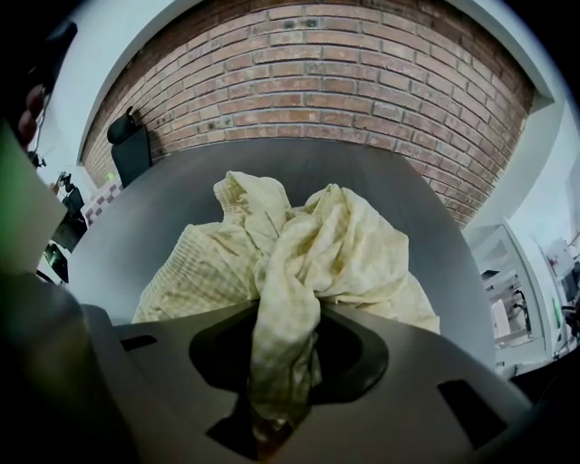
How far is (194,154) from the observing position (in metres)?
0.470

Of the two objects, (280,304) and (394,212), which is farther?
(394,212)

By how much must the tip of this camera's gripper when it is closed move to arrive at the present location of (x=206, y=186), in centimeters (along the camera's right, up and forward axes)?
(-18.8, 16.0, 17.2)

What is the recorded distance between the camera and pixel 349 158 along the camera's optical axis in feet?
1.137

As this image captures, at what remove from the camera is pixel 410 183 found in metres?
0.267

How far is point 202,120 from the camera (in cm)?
45.9

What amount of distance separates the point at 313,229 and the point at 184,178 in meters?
0.415

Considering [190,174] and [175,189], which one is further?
[190,174]

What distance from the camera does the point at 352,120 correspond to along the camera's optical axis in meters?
0.376

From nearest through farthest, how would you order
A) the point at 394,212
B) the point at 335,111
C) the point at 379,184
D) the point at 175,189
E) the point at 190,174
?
the point at 394,212 → the point at 379,184 → the point at 175,189 → the point at 190,174 → the point at 335,111

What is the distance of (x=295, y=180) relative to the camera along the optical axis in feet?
0.882

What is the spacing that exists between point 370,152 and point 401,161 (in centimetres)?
11.5

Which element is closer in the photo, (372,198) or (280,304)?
(280,304)

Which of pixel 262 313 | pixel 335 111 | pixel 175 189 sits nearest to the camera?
pixel 262 313

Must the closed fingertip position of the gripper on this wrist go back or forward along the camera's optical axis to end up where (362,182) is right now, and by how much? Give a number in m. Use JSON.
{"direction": "forward", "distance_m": 0.156}

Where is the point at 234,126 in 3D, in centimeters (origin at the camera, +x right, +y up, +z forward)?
(-23.8, 45.0, 47.1)

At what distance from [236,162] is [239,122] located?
282 millimetres

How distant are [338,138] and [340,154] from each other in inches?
5.74

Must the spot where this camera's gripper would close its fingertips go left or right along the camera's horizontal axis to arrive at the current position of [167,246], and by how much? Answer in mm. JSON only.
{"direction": "left", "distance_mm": 190}

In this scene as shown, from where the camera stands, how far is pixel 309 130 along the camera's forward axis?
44.1cm

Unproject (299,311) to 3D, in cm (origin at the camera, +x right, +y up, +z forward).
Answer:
(0.6, -5.1, 8.2)

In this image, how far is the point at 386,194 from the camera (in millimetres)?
236

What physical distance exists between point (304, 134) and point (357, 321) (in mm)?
579

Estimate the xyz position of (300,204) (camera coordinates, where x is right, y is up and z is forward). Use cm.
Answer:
(1.6, 4.6, 22.1)

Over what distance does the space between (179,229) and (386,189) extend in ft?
1.313

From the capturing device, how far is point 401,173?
29.9 cm

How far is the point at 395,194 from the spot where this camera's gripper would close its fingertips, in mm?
290
